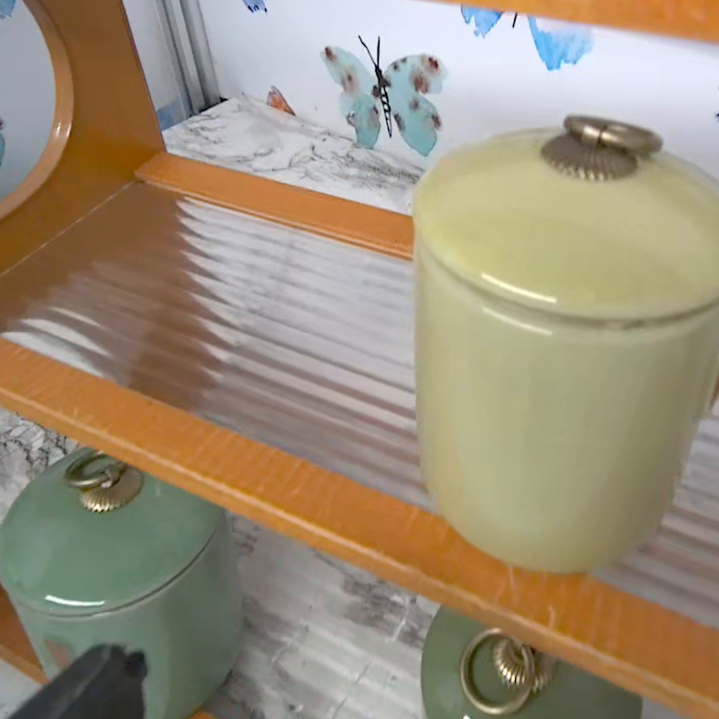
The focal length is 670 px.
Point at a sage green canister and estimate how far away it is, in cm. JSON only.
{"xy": [112, 547], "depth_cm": 23.5}
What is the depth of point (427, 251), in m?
0.147
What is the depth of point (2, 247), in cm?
27.6
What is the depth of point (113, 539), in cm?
23.6
